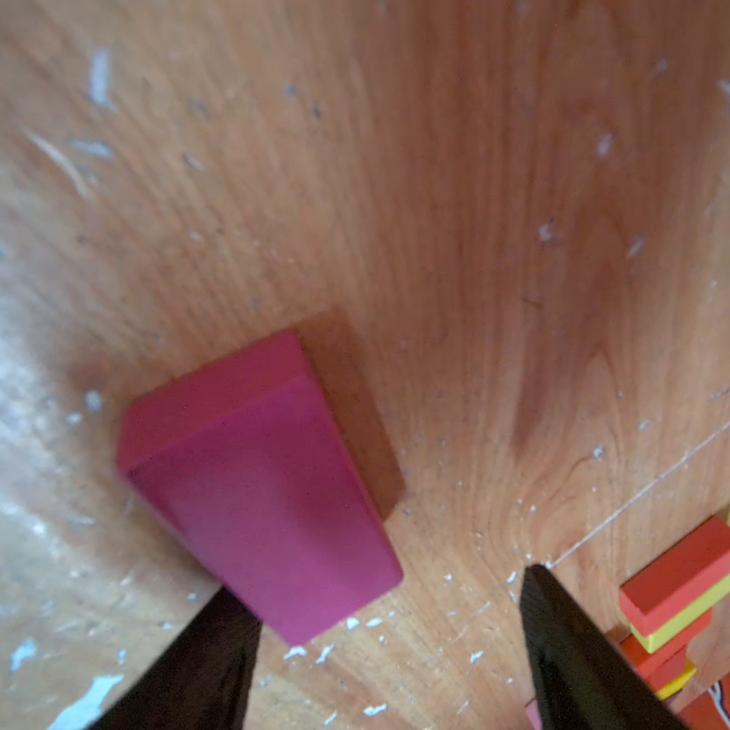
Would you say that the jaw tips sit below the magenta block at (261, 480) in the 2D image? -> yes
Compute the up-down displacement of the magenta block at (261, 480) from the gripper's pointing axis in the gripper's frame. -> up: 4.1 centimetres
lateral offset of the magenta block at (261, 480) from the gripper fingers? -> left: 2.0 centimetres
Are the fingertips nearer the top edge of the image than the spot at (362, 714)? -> yes
